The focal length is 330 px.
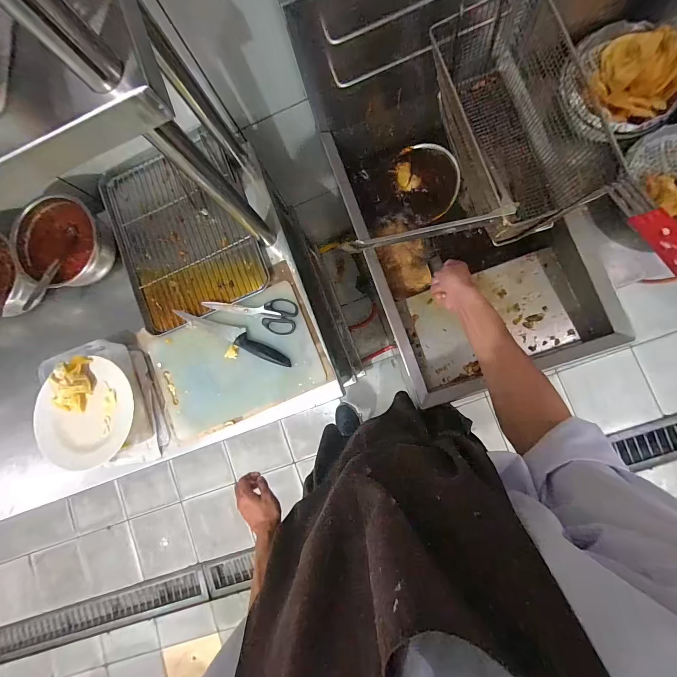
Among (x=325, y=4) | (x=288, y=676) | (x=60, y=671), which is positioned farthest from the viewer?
(x=60, y=671)

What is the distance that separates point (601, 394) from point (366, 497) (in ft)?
5.275

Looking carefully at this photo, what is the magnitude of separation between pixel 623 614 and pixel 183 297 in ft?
2.568

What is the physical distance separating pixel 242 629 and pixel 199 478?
59.77 inches

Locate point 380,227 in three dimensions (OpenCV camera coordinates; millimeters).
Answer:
(101, -264, 790)

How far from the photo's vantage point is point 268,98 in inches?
29.31

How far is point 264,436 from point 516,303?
1.199 metres

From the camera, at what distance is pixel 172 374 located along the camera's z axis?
735 millimetres

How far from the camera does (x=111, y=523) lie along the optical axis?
5.597ft

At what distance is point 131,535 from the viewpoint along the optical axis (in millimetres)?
1681

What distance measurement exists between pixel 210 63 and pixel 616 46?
35.19 inches

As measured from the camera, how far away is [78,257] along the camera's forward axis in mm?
715

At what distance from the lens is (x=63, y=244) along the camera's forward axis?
2.312 feet

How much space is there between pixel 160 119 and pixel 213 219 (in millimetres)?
424

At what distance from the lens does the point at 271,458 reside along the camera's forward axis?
1.506m

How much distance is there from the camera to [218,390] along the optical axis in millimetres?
714

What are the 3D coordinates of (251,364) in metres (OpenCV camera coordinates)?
(-0.185, 0.056, 0.704)

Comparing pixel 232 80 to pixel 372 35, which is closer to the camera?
pixel 372 35

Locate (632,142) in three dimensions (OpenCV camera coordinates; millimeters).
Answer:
(637, -425, 718)

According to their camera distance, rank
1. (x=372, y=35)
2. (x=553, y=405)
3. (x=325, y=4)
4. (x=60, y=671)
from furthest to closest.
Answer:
(x=60, y=671) → (x=372, y=35) → (x=325, y=4) → (x=553, y=405)

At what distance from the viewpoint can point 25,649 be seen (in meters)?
1.703

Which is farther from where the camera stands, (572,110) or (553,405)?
(572,110)
